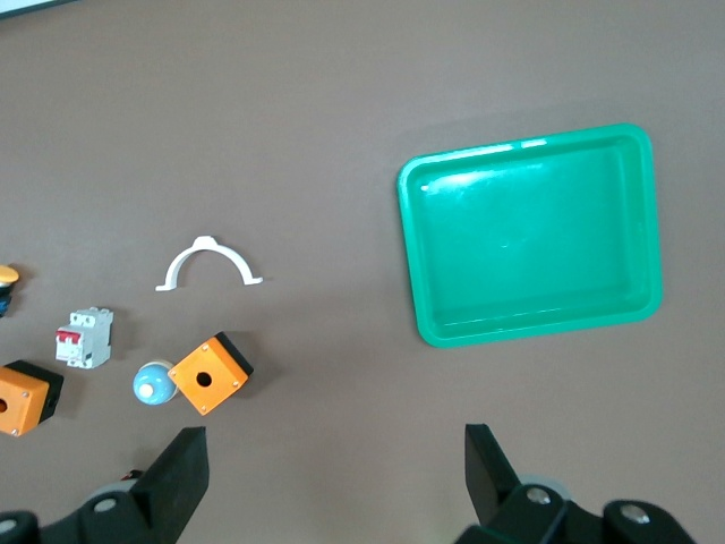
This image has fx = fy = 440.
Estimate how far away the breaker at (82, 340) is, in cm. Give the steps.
True size: about 7.9 cm
Opposite edges: (81, 367), (85, 309)
Size in pixels = sqrt((85 - 81)^2 + (367 - 309)^2) = 58 px
Distance from the camera = focal length * true size / size in pixels = 440 * 7.9 / 58 = 59.9 cm
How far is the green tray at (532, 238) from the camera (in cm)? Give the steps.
True size: about 33.1 cm
Opposite edges: (408, 254), (656, 218)
Size in pixels = sqrt((656 - 408)^2 + (254 - 218)^2) = 251 px
Distance from the camera = focal length * true size / size in pixels = 440 * 33.1 / 251 = 58.0 cm
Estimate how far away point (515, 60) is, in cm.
58.1
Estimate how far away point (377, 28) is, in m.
0.583
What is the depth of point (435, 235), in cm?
61.5
